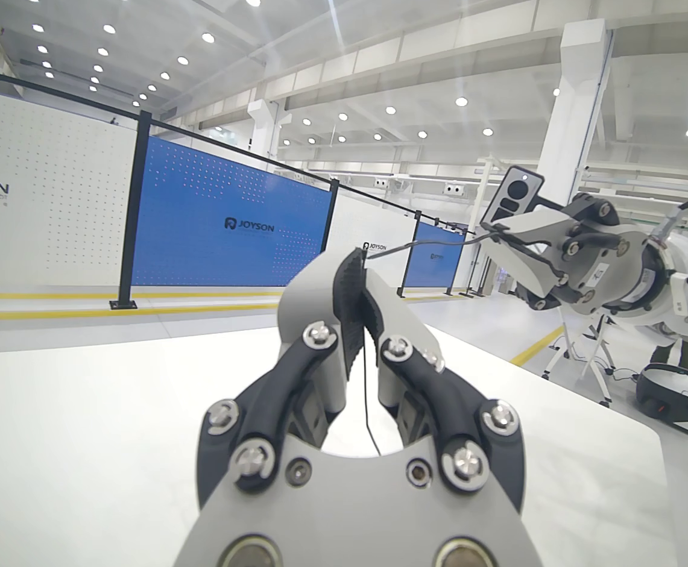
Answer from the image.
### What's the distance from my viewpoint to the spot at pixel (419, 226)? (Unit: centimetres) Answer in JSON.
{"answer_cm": 387.5}

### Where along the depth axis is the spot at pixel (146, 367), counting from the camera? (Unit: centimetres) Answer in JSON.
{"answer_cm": 36.5}

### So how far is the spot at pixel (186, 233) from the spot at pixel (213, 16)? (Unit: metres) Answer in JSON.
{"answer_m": 4.084}

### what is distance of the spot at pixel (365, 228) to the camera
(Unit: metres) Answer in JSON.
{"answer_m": 3.301}

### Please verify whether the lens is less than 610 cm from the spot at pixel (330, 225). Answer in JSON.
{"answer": true}

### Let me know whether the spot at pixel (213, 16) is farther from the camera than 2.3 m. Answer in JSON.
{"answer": true}

